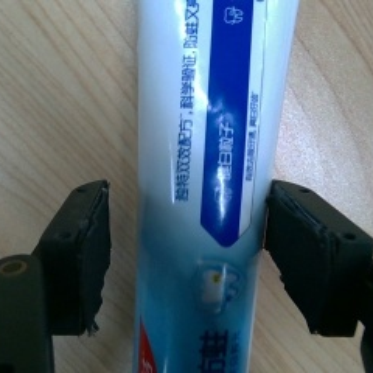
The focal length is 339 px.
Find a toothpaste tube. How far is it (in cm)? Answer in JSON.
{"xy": [204, 156], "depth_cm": 7.8}
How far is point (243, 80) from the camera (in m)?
0.07
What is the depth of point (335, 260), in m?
0.07
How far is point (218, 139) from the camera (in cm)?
7.7
